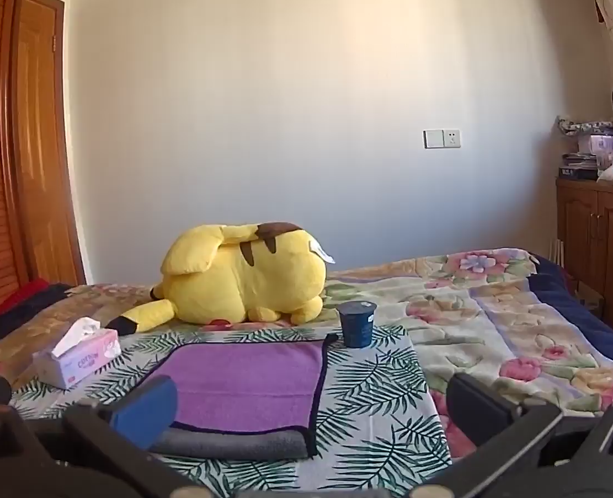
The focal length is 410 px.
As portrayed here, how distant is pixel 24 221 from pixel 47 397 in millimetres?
737

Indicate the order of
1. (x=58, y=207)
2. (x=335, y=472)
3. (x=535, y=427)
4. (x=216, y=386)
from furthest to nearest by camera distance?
(x=58, y=207) > (x=216, y=386) > (x=335, y=472) > (x=535, y=427)

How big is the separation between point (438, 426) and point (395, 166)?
1540mm

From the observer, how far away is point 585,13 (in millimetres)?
1515

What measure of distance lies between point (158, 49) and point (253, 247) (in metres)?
1.540

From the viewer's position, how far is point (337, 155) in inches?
73.14

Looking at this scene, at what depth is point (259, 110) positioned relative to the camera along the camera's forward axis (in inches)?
73.27

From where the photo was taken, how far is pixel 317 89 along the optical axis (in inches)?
71.29

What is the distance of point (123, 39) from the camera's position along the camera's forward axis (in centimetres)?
186.0

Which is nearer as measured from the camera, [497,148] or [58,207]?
[497,148]

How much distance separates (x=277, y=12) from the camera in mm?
1755

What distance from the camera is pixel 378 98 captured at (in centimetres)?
178.4

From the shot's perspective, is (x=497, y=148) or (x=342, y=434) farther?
(x=497, y=148)

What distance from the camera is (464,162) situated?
1.781m

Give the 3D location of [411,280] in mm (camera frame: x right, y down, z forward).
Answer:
(283, 84, 1074)

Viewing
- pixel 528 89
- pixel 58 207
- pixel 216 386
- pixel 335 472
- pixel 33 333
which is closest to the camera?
pixel 335 472

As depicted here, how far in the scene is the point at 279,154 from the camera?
1891 mm

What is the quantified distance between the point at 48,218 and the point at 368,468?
2031 mm

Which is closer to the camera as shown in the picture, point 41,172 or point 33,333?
point 33,333

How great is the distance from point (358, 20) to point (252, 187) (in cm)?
96.8

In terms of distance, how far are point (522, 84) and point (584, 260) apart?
882mm

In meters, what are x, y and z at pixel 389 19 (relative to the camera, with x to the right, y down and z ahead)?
(0.383, -1.102, 1.701)

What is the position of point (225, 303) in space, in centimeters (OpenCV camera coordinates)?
(-17.9, 11.9, 88.7)
